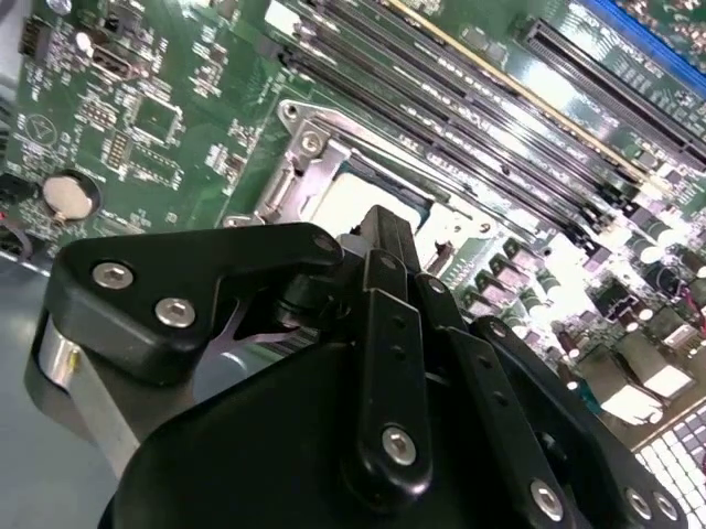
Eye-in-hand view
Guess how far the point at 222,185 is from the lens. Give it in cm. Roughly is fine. Roughly 18 centimeters.
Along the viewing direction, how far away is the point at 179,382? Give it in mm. Roughly 75 millimeters.
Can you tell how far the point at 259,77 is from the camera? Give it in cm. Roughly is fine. Roughly 16 centimeters.
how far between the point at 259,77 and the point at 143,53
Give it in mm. Roughly 43 millimeters.
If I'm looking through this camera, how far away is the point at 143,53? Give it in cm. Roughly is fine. Roughly 16 centimeters.
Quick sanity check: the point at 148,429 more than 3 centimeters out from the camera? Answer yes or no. Yes.
